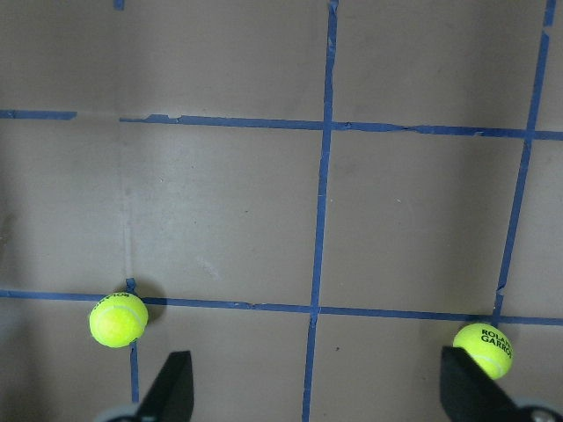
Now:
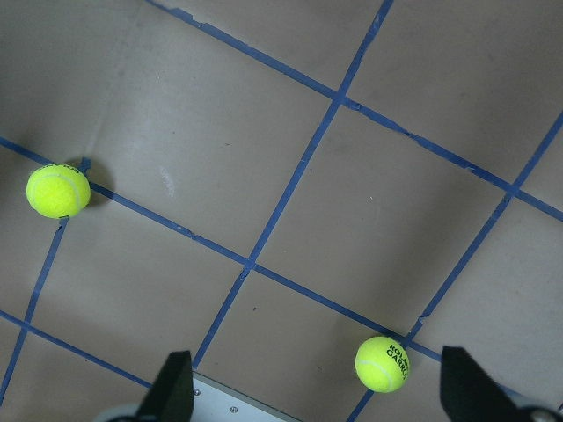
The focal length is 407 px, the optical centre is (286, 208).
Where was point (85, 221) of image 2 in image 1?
[153, 335]
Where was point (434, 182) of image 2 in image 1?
[450, 160]
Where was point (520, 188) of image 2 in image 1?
[535, 129]
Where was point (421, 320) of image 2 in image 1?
[500, 292]
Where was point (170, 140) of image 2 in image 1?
[194, 230]
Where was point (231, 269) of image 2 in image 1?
[300, 321]
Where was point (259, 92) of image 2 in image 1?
[255, 153]
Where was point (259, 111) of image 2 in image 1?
[261, 170]
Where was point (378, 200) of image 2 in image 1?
[406, 200]
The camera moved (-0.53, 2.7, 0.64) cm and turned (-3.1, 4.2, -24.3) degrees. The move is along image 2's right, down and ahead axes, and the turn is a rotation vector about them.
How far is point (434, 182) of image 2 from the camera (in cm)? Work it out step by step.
Match in image 1: (450, 160)
Lens distortion: small
Corrected for the turn = (450, 160) rotated by (3.1, -4.2, 24.3) degrees = (427, 204)
Disparity in y = 204 - 182 = 22 px
Pixels from centre = 204 - 208 = -4 px
Depth = (focal length × move down - pixels from centre × move ahead) / disparity = (407 × 2.7 - (-4) × 0.64) / 22 = (1098.9 - (-2.56)) / 22 = 1101.46 / 22 = 50.1 cm
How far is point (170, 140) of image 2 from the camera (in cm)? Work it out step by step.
Match in image 1: (194, 230)
Lens distortion: small
Corrected for the turn = (194, 230) rotated by (3.1, -4.2, 24.3) degrees = (167, 162)
Disparity in y = 162 - 140 = 22 px
Pixels from centre = 162 - 208 = -46 px
Depth = (focal length × move down - pixels from centre × move ahead) / disparity = (407 × 2.7 - (-46) × 0.64) / 22 = (1098.9 - (-29.44)) / 22 = 1128.34 / 22 = 51.3 cm
